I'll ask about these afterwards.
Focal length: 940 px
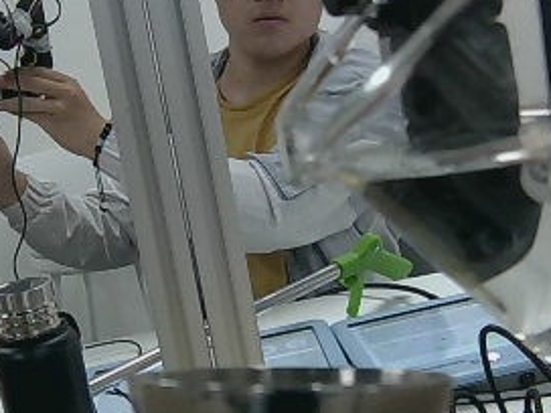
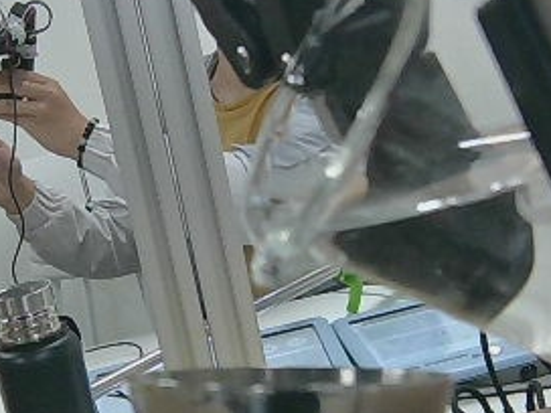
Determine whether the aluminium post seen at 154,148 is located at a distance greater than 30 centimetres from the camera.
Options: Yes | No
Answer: Yes
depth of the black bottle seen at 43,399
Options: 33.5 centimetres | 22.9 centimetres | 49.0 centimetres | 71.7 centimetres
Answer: 71.7 centimetres
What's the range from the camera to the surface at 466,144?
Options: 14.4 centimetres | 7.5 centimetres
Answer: 14.4 centimetres
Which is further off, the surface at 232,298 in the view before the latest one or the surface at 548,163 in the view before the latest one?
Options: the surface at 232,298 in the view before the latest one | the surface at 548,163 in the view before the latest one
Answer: the surface at 232,298 in the view before the latest one
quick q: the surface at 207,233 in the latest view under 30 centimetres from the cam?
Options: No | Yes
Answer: No
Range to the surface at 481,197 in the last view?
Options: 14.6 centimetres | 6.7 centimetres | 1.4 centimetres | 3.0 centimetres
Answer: 14.6 centimetres
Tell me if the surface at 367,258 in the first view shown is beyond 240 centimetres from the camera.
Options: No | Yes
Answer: No
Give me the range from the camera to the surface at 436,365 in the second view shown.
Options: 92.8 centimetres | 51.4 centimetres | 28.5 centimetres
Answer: 92.8 centimetres
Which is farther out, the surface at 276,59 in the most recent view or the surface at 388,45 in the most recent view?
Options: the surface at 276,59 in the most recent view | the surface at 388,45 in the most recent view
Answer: the surface at 276,59 in the most recent view
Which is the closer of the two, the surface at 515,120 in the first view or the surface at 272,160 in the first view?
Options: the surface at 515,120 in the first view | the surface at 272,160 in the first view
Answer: the surface at 515,120 in the first view
